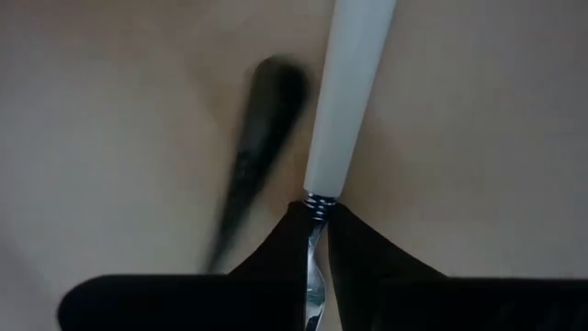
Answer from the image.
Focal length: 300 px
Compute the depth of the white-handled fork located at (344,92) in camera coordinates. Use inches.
3.7 in.

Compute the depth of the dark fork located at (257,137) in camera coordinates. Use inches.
4.1 in.

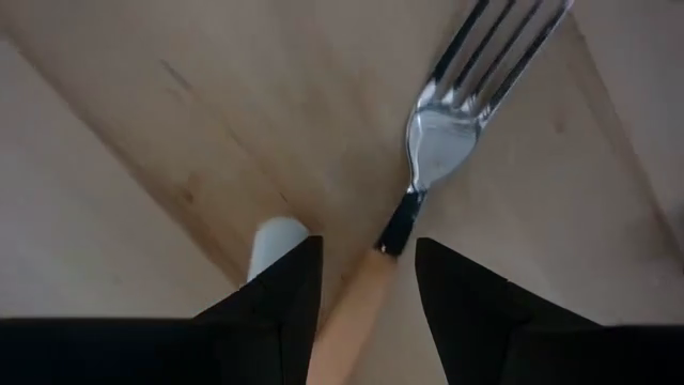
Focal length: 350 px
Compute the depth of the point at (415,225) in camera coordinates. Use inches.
4.5 in.

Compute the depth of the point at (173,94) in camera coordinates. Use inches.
4.0 in.

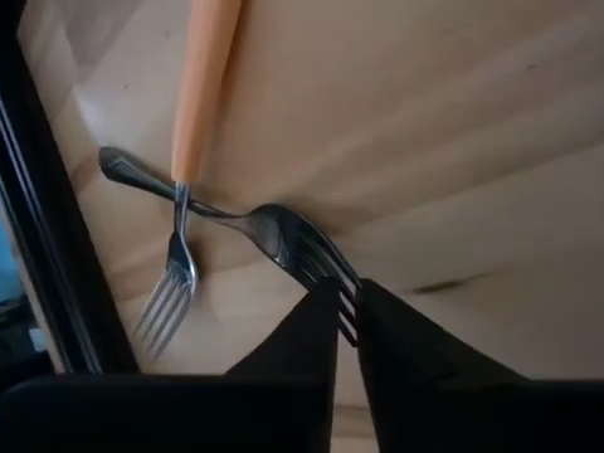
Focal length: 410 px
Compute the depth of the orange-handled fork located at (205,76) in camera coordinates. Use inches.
5.4 in.

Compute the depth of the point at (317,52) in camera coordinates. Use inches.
4.4 in.

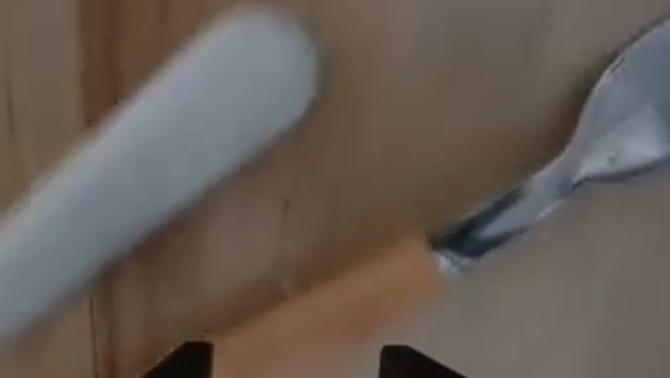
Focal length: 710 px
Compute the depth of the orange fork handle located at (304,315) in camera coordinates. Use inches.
4.7 in.

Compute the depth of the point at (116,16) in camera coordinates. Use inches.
3.9 in.

